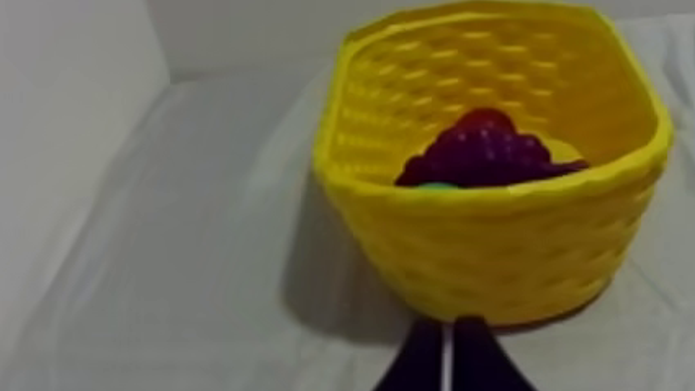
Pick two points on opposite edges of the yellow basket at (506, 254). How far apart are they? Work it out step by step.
Real span ≈ 17.9 cm
Opposite edges: (314, 156), (662, 168)
Span in pixels = sqrt((662 - 314)^2 + (168 - 156)^2) = 348 px
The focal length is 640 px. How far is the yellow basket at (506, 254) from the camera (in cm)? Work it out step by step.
Depth = focal length * real span / span in pixels = 640 * 17.9 / 348 = 32.9 cm
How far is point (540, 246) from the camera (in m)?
0.313
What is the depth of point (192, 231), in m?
0.488
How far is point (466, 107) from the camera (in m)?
0.502
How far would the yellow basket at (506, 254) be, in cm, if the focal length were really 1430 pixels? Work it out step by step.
Depth = focal length * real span / span in pixels = 1430 * 17.9 / 348 = 73.6 cm
